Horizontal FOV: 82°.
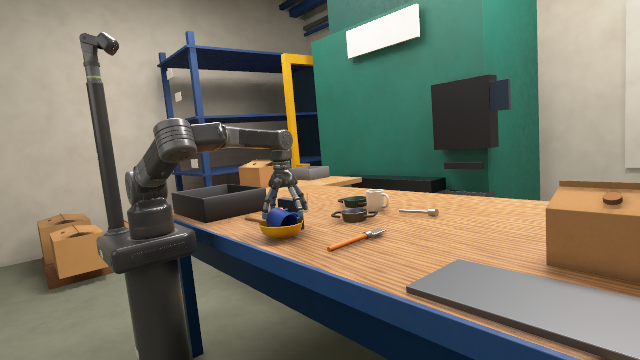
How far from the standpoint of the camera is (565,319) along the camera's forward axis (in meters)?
0.570

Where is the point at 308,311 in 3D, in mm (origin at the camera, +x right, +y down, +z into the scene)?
(-31, 359, 1004)

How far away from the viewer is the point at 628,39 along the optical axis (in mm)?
3274

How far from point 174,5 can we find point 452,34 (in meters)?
4.138

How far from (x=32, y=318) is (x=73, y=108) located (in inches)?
108.43

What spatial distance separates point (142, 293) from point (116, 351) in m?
1.275

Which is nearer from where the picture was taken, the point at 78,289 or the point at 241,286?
the point at 241,286

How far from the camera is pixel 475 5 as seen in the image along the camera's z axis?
259.2cm

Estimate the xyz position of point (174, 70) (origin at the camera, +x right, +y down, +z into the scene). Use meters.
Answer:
(-2.065, -1.554, 5.225)

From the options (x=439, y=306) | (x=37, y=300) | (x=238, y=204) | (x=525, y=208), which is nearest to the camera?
(x=439, y=306)

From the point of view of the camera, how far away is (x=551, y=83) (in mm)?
3808

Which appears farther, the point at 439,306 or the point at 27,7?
the point at 27,7

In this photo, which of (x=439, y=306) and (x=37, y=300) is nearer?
(x=439, y=306)

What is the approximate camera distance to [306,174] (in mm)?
3236

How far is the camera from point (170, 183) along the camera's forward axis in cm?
524.3

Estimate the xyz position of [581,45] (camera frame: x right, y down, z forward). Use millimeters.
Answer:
(2534, -1303, 3567)

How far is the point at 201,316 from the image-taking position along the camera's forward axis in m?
2.484

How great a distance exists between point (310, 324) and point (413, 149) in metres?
1.701

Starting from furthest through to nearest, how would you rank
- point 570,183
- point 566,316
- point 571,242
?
point 570,183, point 571,242, point 566,316

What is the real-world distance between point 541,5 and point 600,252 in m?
3.990

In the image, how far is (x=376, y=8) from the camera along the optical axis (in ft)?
10.995

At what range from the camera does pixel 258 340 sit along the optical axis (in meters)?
2.120

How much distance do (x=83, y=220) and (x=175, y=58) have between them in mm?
2111
